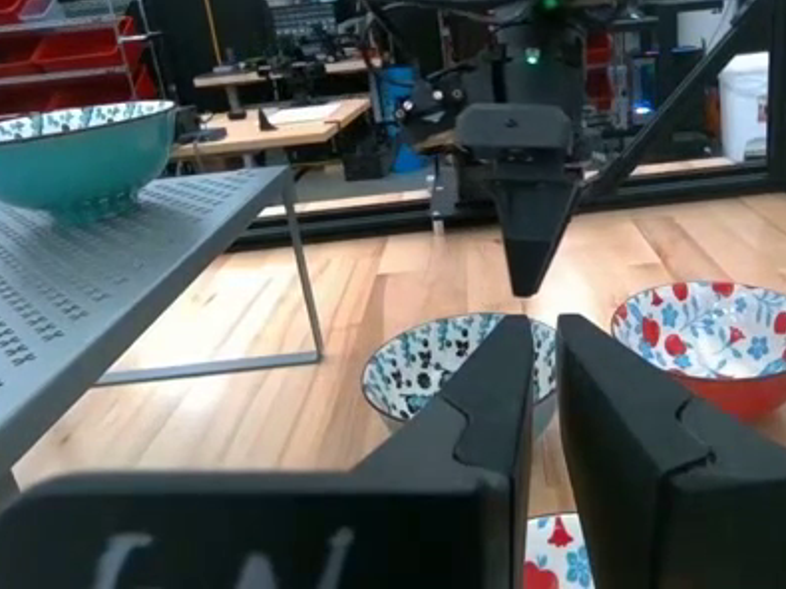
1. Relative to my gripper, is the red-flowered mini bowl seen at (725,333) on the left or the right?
Right
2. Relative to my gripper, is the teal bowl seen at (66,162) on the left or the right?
Left
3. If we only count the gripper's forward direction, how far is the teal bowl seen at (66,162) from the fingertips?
22.9 centimetres
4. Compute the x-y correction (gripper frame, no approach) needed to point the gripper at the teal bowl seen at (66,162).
23.1 centimetres to the left, 2.1 centimetres down
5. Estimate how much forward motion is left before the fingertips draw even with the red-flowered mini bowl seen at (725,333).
28.3 centimetres
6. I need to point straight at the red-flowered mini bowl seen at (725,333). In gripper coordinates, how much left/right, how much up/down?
14.6 centimetres to the right, 15.0 centimetres down
